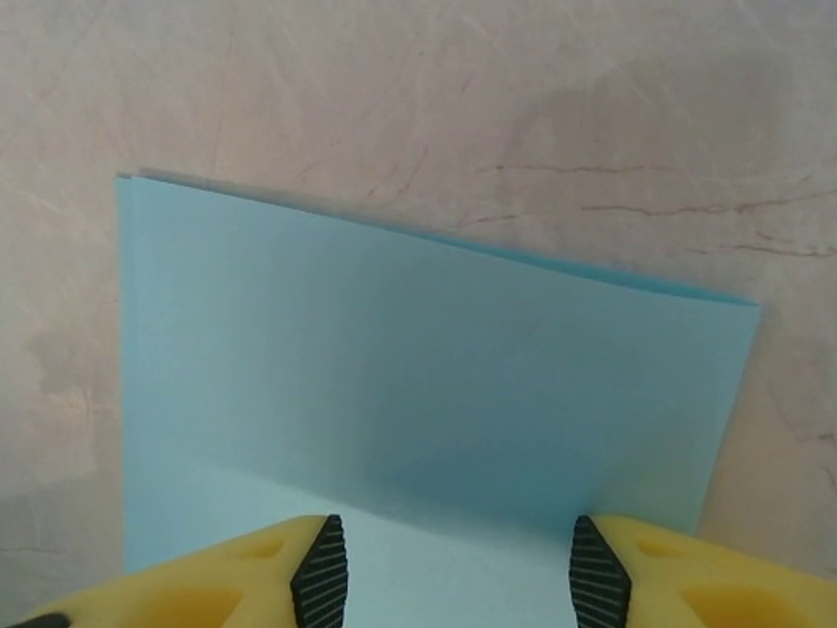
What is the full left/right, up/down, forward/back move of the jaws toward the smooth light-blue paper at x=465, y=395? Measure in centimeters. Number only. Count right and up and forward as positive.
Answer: [+0.1, +2.0, +1.0]
